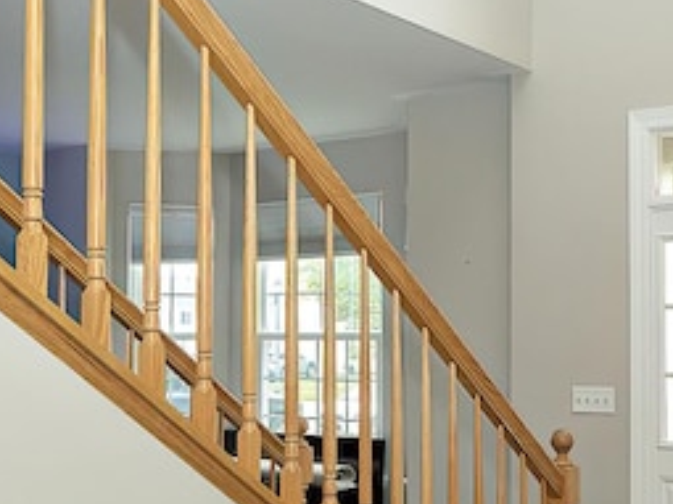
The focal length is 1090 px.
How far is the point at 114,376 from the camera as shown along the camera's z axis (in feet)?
5.67

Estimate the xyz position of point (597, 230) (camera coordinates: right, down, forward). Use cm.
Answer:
(112, -9, 461)

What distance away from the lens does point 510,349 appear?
490cm

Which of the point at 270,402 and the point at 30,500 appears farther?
the point at 270,402

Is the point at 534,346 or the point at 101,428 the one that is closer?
the point at 101,428

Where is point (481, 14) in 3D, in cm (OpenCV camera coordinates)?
(61, -98, 453)

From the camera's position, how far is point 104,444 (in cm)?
171

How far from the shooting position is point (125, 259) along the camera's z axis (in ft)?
24.4

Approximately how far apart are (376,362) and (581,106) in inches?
94.8

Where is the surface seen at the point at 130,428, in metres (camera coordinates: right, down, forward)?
(-0.32, 0.28, 1.75)

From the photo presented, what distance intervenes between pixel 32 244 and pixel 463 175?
12.3ft

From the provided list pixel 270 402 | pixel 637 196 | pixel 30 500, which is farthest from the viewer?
pixel 270 402

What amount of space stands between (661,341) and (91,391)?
3255 mm

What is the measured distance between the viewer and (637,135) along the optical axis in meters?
4.51

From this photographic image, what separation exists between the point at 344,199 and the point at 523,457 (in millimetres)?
975

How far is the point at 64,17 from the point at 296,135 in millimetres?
2534

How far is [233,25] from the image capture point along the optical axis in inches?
166

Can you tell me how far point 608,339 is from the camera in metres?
4.55

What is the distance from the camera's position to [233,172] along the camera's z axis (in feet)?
24.3

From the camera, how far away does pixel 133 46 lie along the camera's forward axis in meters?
4.66

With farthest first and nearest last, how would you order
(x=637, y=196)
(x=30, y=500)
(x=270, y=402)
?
(x=270, y=402)
(x=637, y=196)
(x=30, y=500)

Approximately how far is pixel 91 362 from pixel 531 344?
3337 mm

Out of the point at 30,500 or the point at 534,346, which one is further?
the point at 534,346
